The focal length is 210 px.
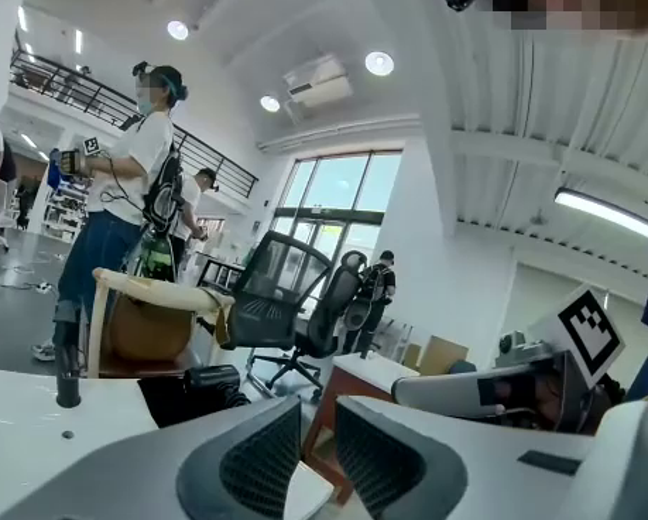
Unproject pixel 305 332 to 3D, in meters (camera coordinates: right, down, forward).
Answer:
(-0.130, 0.514, 1.443)

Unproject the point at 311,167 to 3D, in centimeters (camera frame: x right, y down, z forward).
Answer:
(-35.8, -272.0, 614.0)

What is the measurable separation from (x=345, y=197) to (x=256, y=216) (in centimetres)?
273.1

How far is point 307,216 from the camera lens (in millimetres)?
5613

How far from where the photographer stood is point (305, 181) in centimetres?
606.5

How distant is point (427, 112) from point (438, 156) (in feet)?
1.72

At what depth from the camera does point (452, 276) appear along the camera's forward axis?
3262 mm

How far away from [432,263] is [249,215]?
207.33 inches

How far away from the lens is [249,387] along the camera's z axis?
126.6cm

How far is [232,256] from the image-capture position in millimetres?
2706

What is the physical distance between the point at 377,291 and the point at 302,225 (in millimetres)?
3346

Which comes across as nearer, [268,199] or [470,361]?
[470,361]

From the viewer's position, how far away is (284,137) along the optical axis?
19.399ft

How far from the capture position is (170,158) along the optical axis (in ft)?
2.81

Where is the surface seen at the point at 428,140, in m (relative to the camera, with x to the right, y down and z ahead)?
(0.954, -1.125, 1.793)

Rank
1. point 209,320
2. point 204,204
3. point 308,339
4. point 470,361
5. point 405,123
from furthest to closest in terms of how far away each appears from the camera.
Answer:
point 204,204 → point 405,123 → point 470,361 → point 308,339 → point 209,320

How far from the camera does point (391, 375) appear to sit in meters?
1.10

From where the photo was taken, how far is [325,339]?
1484mm

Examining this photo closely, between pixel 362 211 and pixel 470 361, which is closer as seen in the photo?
pixel 470 361

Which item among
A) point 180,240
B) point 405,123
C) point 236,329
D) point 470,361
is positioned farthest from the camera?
point 405,123

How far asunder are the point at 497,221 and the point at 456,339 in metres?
1.97

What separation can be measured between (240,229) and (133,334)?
21.020 ft
